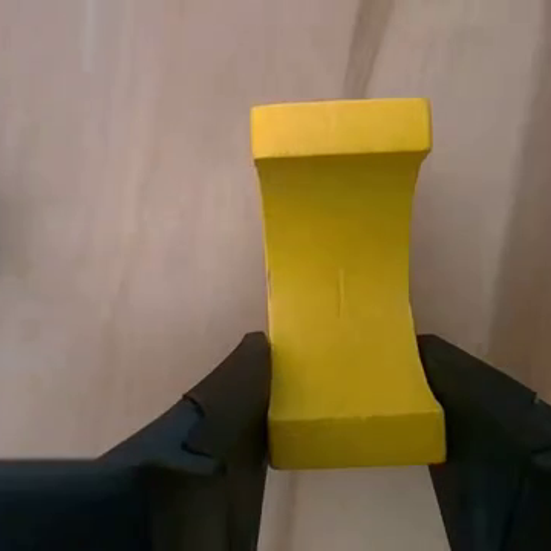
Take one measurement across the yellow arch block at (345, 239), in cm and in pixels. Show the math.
Actual span ~ 5.9 cm
Edge pixels: (339, 101), (356, 466)
Span in pixels = sqrt((356 - 339)**2 + (466 - 101)**2) = 365 px
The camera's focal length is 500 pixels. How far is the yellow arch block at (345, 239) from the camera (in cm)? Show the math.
Depth = focal length * actual span / span in pixels = 500 * 5.9 / 365 = 8.1 cm
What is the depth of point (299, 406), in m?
0.082
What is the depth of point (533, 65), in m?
0.123
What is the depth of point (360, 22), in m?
0.124
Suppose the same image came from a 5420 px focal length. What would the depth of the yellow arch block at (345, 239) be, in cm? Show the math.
Depth = focal length * actual span / span in pixels = 5420 * 5.9 / 365 = 87.6 cm
